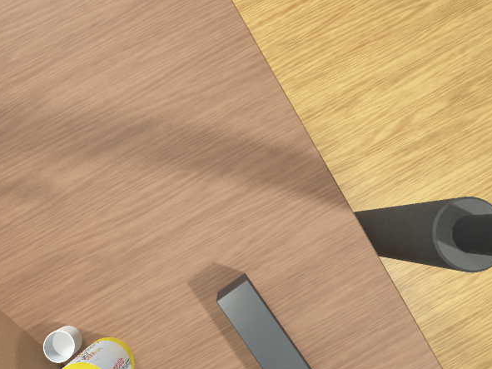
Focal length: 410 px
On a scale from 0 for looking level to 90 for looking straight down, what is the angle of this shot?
roughly 83 degrees

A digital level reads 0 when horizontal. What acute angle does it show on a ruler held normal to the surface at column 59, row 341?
roughly 90 degrees

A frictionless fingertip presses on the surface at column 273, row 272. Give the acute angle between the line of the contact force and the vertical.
roughly 0 degrees

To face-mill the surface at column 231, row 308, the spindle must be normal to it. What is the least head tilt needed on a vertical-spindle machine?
roughly 0 degrees

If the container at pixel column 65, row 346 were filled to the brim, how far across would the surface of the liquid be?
roughly 3.3 cm

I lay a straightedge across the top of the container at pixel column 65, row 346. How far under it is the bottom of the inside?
roughly 2.1 cm

